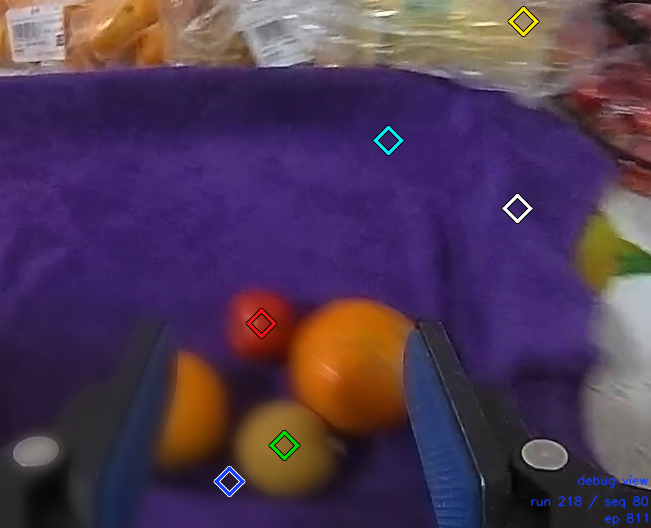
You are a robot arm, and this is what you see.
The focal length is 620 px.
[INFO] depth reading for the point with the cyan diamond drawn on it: 27.9 centimeters
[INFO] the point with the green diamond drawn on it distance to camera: 16.8 centimeters
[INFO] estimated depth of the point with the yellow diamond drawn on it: 23.5 centimeters
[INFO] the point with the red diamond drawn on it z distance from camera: 20.0 centimeters
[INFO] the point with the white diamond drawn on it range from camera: 21.2 centimeters
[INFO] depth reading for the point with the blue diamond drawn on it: 18.3 centimeters
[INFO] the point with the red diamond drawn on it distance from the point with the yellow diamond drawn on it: 16.3 centimeters
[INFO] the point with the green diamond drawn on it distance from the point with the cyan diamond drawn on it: 15.9 centimeters
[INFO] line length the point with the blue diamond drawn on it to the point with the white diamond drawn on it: 13.5 centimeters
